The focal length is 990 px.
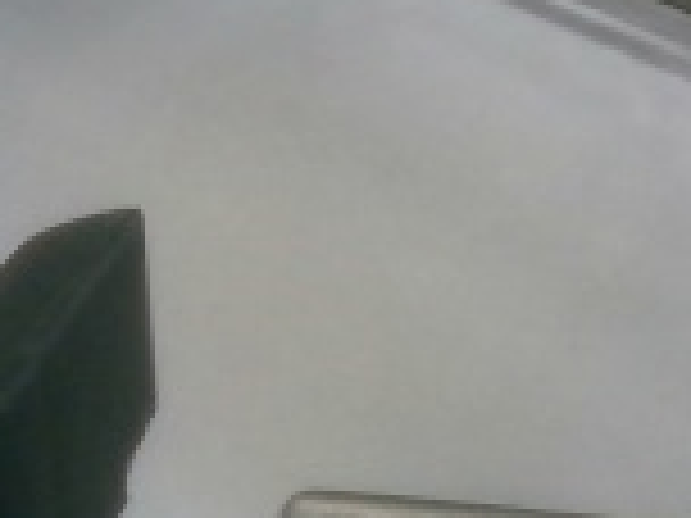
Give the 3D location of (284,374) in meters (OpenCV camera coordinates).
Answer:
(-0.013, 0.025, 0.221)

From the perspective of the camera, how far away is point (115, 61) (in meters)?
0.310

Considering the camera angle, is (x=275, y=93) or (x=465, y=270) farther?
(x=275, y=93)

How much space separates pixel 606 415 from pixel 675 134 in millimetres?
87

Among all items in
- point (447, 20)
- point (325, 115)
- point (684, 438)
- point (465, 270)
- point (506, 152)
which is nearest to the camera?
point (684, 438)

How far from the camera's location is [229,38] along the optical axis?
0.308 meters

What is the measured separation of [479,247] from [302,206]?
0.048 metres

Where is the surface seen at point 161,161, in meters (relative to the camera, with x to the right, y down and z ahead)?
(-0.051, -0.027, 0.276)

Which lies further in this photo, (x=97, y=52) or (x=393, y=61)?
(x=97, y=52)

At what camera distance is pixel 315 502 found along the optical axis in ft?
0.646

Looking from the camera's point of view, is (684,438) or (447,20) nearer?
(684,438)

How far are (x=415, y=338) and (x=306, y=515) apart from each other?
0.157 feet

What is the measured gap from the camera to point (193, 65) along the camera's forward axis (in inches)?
11.92

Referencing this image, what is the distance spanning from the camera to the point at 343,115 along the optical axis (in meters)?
0.276

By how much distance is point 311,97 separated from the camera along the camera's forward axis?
11.14 inches

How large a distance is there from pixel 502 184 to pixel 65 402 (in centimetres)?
18.4

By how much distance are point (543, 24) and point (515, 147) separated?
0.174 feet

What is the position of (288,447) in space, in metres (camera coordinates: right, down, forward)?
(-0.012, 0.039, 0.209)

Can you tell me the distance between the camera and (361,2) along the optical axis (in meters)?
0.311

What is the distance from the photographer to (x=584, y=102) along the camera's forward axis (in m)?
0.264

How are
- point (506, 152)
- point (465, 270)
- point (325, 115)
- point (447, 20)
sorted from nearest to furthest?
1. point (465, 270)
2. point (506, 152)
3. point (325, 115)
4. point (447, 20)

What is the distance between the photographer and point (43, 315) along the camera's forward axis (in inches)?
3.09

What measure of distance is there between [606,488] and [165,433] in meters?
0.093
